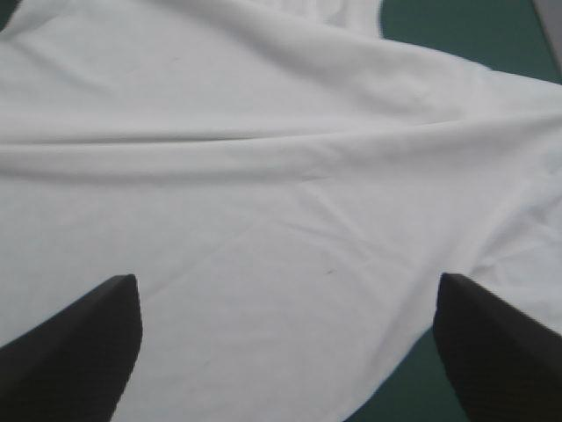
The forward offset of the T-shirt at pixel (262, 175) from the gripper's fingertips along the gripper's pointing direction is 22.8 centimeters.
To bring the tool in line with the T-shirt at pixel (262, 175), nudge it left.
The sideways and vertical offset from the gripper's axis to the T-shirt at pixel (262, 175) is 1.6 centimeters left and 3.9 centimeters down.
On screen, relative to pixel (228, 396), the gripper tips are higher.
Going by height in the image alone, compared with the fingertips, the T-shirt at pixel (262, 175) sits higher.
